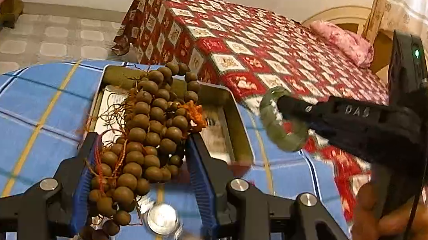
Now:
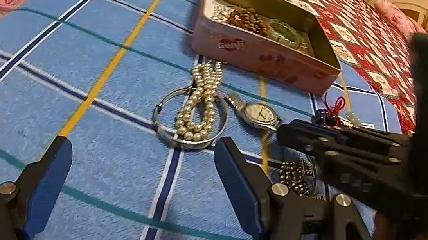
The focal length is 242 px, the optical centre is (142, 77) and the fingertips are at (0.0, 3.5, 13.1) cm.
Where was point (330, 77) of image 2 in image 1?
[243, 170]
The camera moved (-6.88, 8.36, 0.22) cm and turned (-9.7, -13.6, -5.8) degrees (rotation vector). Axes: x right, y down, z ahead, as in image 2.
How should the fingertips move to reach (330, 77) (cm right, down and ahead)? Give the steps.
In image 1: (243, 170)
Lens distortion: too large to triangulate
Depth ~ 22.7 cm
Right of the camera ~ 22.8 cm
Down from the camera ~ 0.0 cm
From the fingertips = (right, down, depth) - fingertips = (22.8, 0.0, 22.7) - (0.0, 3.5, 13.1) = (22.8, -3.5, 9.6) cm
Would closing now pinch that exact spot? no
